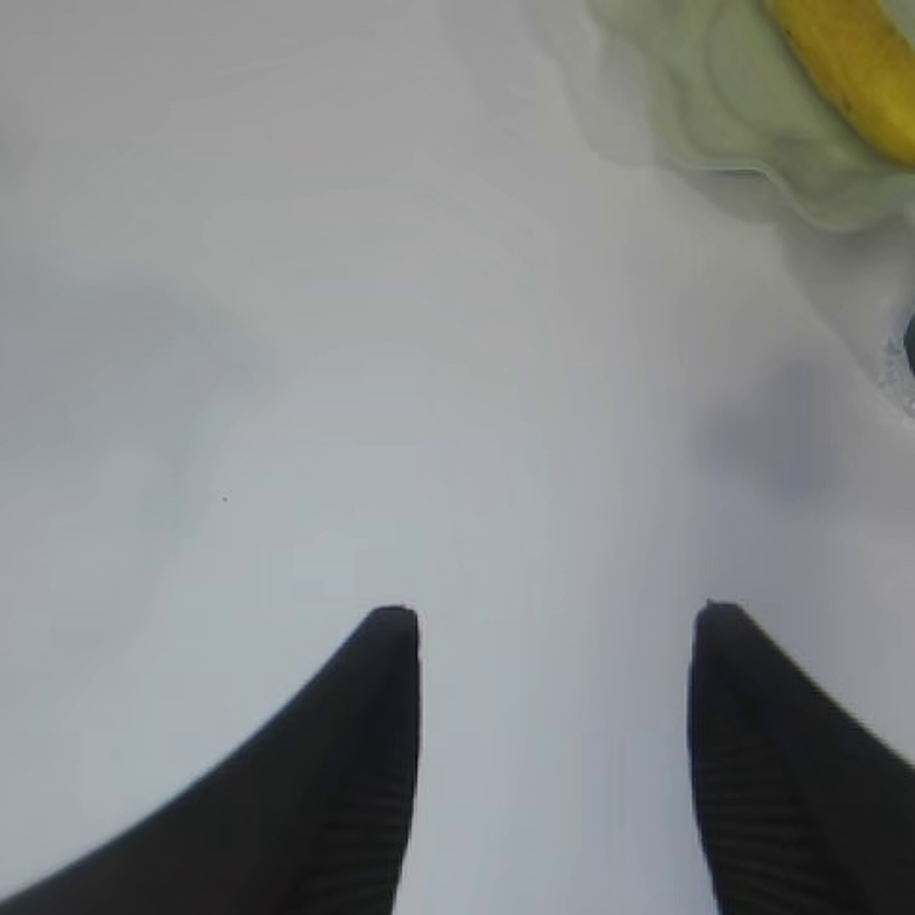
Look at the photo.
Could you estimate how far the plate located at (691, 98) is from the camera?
Approx. 44.9cm.
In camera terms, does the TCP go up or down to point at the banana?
Up.
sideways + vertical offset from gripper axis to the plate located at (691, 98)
6.8cm right; 5.8cm up.
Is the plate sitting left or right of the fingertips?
Right.
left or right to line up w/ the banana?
Right.
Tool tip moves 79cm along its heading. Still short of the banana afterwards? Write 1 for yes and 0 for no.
0
